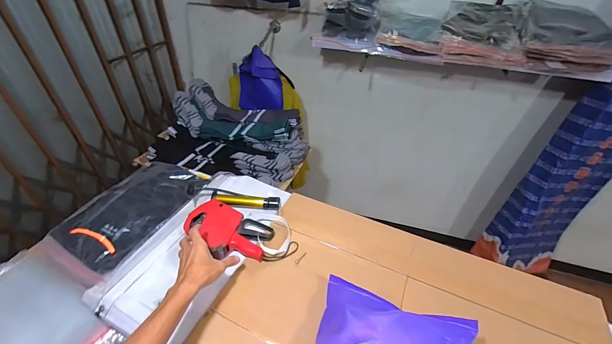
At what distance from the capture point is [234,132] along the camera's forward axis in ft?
3.677

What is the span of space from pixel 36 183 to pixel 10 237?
0.290 metres

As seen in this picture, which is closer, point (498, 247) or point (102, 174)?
point (498, 247)

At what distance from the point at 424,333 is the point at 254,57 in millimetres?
1261

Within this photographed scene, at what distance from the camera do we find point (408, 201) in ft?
6.186

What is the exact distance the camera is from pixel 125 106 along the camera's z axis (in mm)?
1774

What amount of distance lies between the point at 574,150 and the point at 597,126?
0.115 m

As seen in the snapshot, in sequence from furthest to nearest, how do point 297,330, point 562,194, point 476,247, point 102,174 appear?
point 102,174
point 476,247
point 562,194
point 297,330

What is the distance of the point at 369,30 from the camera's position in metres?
1.302

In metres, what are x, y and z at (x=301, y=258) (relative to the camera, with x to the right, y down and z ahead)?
(-0.011, 0.206, 0.684)

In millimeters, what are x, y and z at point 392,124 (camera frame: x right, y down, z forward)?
(524, -288, 1723)

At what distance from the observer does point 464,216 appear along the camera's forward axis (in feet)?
5.787

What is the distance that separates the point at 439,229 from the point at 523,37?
1.151m

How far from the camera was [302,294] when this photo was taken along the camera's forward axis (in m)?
0.620

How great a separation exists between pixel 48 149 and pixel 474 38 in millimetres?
2033

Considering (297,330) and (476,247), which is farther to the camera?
(476,247)

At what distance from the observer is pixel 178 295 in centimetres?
47.6

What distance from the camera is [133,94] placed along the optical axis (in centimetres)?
179.8

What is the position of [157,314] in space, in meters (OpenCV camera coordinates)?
(-0.235, 0.225, 0.451)

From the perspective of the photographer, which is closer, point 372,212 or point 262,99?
point 262,99

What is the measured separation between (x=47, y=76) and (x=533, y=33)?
2.142 metres

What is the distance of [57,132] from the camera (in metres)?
1.490

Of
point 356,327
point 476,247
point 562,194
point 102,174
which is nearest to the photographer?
point 356,327
